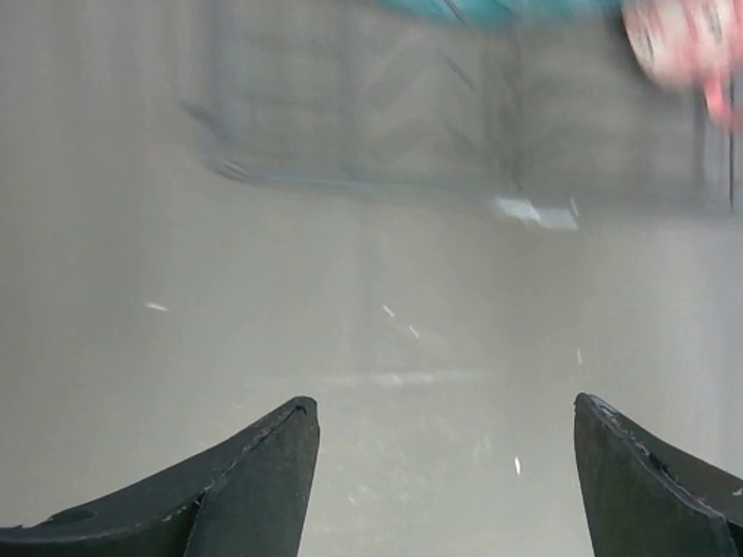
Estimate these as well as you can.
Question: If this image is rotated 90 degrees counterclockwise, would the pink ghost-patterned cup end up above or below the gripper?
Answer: Above

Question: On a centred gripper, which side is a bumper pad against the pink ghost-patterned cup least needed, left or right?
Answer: Left

